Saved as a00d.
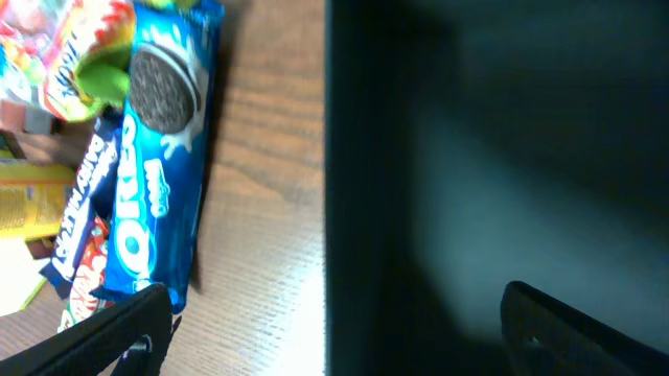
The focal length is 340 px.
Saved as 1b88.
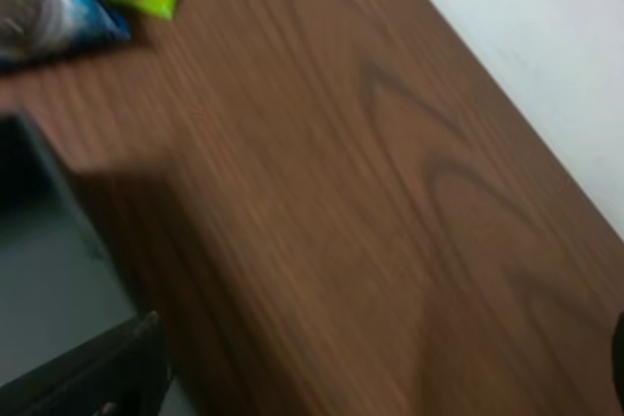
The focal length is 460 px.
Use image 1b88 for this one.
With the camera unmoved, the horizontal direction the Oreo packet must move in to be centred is right.
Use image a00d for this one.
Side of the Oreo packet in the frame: left.
